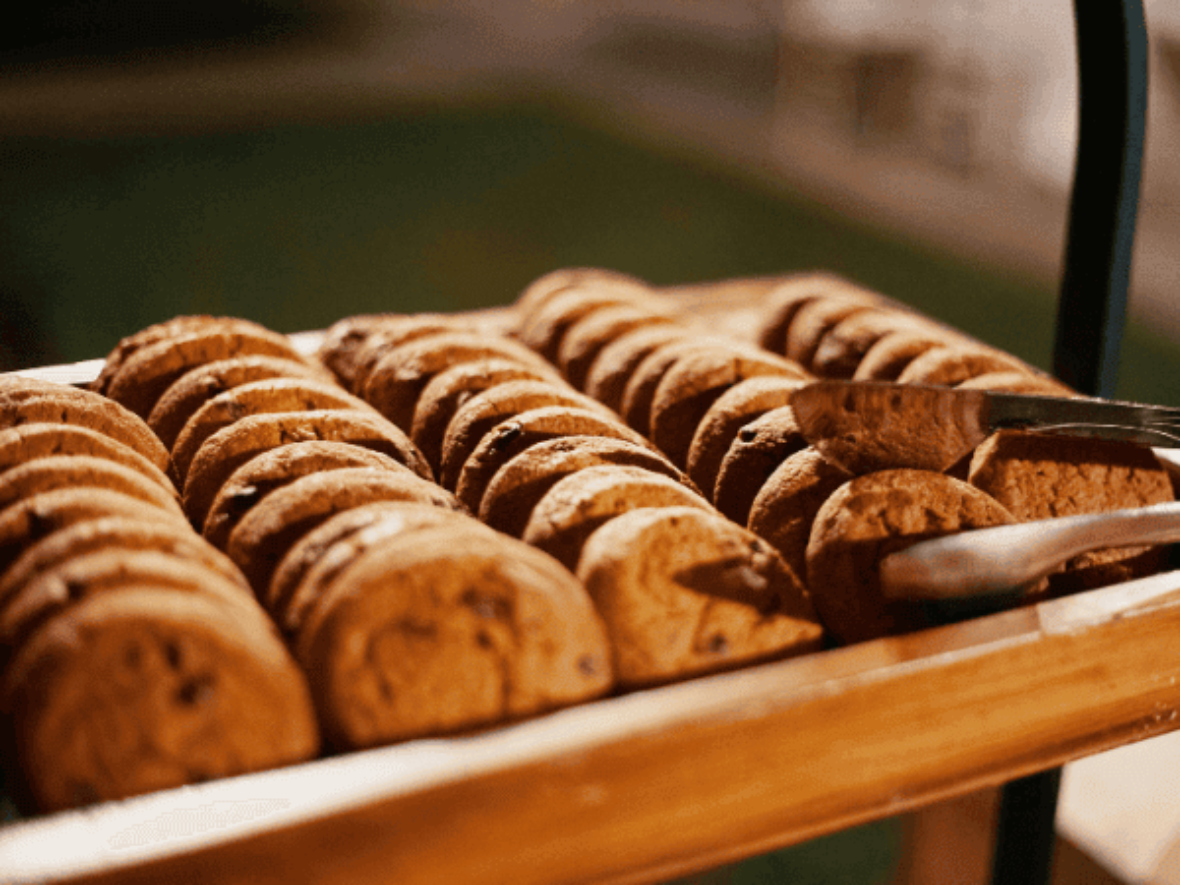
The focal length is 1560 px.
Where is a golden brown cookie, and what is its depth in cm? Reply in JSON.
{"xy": [449, 638], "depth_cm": 37.1}
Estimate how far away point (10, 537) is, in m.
0.398
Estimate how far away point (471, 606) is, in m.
0.374
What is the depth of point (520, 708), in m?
0.369
